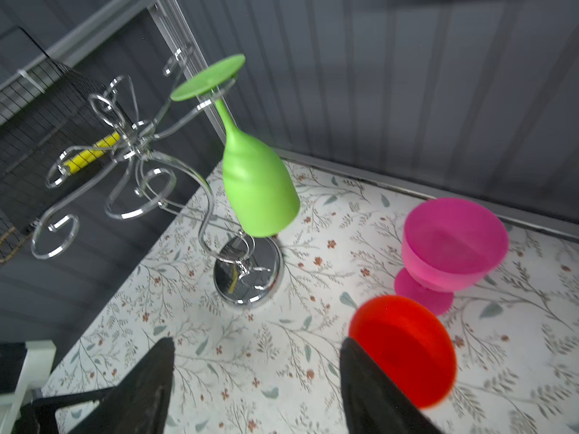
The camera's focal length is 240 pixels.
Question: Which of the surface at (304, 179) and the surface at (400, 100) is at the greater distance from the camera?
Answer: the surface at (304, 179)

Question: Tell me how far into the scene the surface at (382, 113) sits, measured from the camera. Answer in inches.
Answer: 17.3 inches

Question: How far is the surface at (400, 100) located from the surface at (394, 386), in inches?
Answer: 16.4 inches

Question: What's the distance to the surface at (366, 228) from the camera position, in inches?
Answer: 18.7 inches

Question: What distance is there between the surface at (382, 113) and the surface at (191, 399), in inches?
Answer: 21.9 inches

